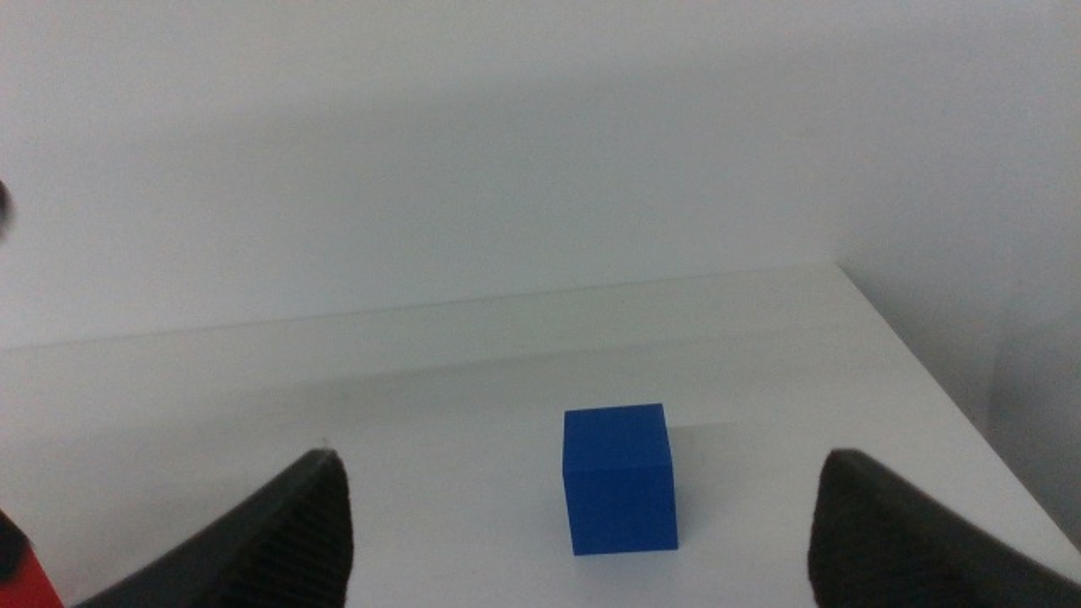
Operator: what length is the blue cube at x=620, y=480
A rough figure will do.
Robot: Probably 7 cm.
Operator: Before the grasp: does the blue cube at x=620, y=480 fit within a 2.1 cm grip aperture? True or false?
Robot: false
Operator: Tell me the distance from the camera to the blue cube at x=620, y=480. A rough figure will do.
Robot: Roughly 34 cm.
